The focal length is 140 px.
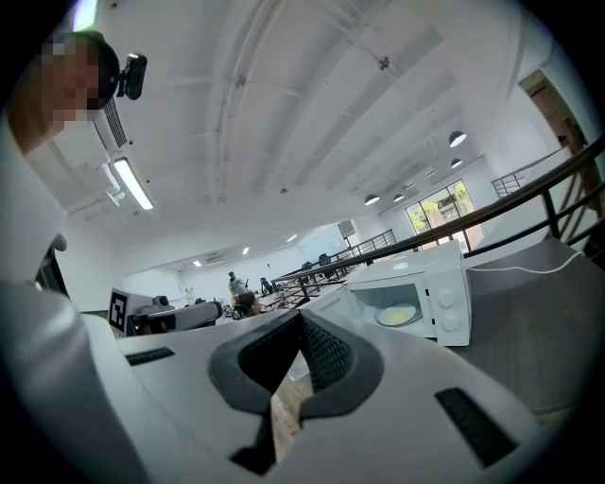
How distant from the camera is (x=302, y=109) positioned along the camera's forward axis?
2046 millimetres

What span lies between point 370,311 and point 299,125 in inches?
123.10

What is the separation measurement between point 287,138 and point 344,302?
10.490ft

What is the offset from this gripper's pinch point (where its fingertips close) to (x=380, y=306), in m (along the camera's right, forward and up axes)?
(0.395, 0.514, -0.271)

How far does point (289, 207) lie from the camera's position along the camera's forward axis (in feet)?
14.872

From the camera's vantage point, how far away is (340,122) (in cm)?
276.3

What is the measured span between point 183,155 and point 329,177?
440.4 cm

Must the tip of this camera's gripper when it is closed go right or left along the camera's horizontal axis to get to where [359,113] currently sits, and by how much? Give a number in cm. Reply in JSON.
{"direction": "right", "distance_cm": 132.5}

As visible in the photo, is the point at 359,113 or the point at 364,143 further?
the point at 364,143

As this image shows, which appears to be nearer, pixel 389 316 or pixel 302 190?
pixel 389 316

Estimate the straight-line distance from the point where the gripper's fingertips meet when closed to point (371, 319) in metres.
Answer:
0.632

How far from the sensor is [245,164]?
302.2 cm

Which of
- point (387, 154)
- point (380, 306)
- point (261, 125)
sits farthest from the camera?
point (387, 154)

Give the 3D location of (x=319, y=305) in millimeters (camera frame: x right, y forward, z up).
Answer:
(65, 521, -249)

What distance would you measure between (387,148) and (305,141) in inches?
115.66

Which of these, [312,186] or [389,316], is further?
[312,186]

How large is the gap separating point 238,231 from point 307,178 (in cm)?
275.6

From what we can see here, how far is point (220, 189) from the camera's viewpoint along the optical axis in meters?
3.107

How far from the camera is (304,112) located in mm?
2063

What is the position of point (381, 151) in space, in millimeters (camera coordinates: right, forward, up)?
(2650, 3958, 3001)

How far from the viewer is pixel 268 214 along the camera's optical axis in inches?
165.44

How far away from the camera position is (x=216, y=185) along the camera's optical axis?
3057 mm

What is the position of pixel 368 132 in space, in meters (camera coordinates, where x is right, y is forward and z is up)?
(1.849, 3.223, 3.043)

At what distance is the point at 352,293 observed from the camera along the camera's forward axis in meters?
0.588

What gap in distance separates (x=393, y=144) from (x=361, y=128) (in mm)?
1584

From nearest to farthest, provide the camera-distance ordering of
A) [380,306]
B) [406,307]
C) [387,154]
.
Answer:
[406,307] < [380,306] < [387,154]

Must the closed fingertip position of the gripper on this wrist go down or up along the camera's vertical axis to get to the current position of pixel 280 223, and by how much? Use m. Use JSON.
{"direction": "up", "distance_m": 0.599}
